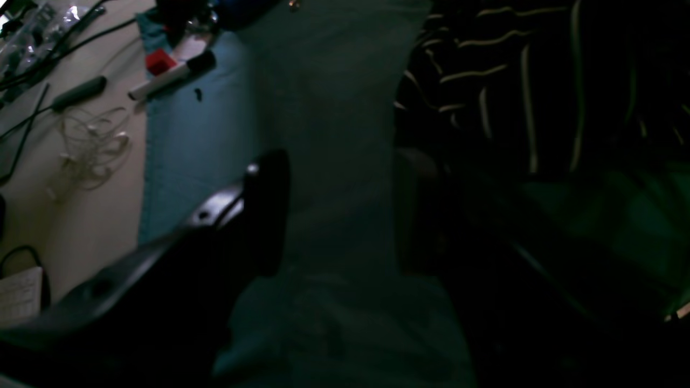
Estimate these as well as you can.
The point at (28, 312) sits 329mm from the camera.
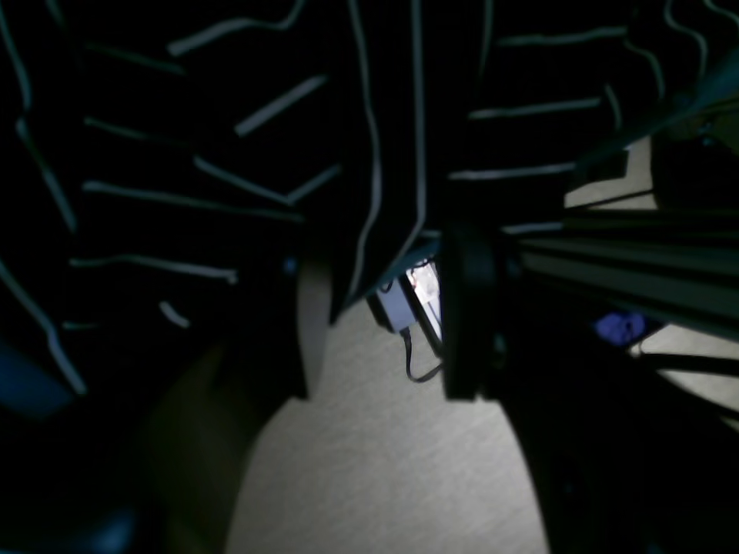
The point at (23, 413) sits 172mm from the camera.
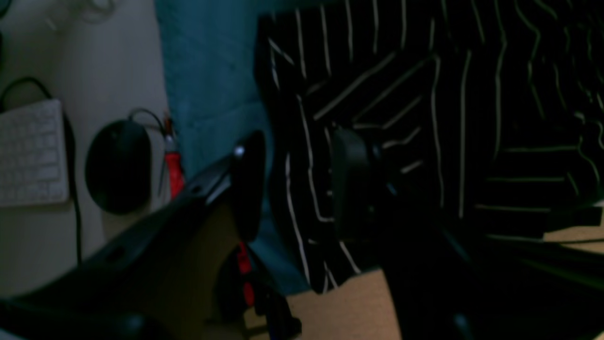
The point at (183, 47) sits 311mm from the camera.
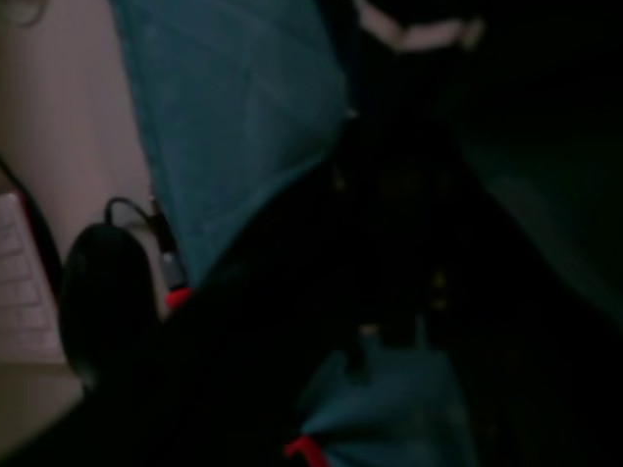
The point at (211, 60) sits 269mm from the camera.
